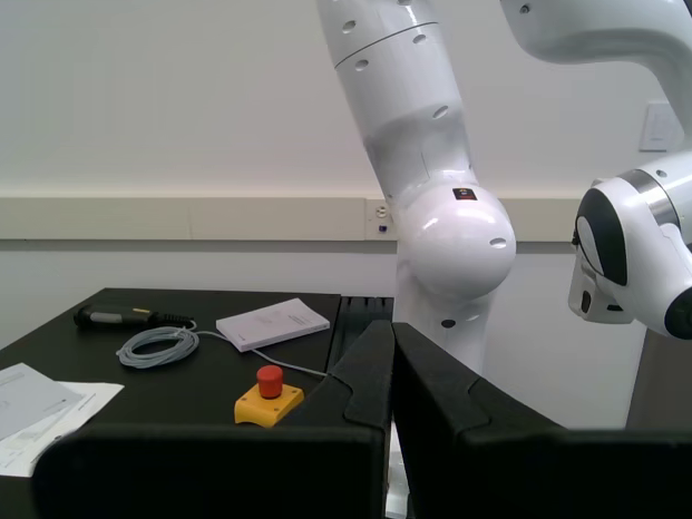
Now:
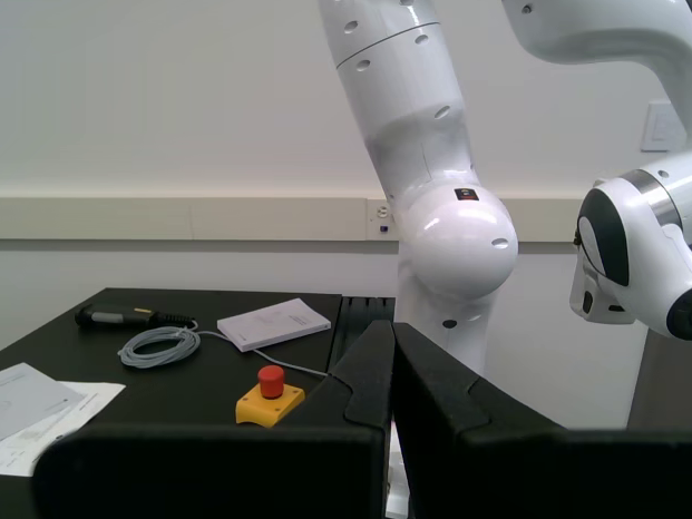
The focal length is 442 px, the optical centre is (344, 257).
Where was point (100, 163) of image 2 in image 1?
[67, 115]
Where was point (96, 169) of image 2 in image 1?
[64, 123]
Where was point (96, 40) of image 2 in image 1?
out of view
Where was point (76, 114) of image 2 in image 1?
[33, 63]
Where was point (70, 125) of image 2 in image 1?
[29, 76]
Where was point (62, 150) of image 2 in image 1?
[25, 105]
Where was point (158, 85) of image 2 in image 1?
[116, 23]
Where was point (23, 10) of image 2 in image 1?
out of view
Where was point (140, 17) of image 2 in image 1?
out of view
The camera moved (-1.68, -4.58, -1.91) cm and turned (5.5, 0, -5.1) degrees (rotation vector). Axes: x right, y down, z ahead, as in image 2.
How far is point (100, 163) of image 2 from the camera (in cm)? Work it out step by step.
Same point in image 1: (67, 115)
Lens distortion: small
Without the rotation = (67, 115) rotated by (-5.5, 0, 5.1) degrees = (86, 137)
Disparity in y = 137 - 163 = -26 px
Pixels from centre = 137 - 257 = -120 px
Depth = (focal length · move down - pixels from centre · move ahead) / disparity = (442 · (-4.58) - (-120) · (-1.91)) / (-26) = (-2024.36 - 229.2) / (-26) = -2253.56 / (-26) = 86.7 cm
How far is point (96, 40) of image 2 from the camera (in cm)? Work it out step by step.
Same point in image 1: out of view, so can't triangulate
Estimated depth ≈ 81.4 cm
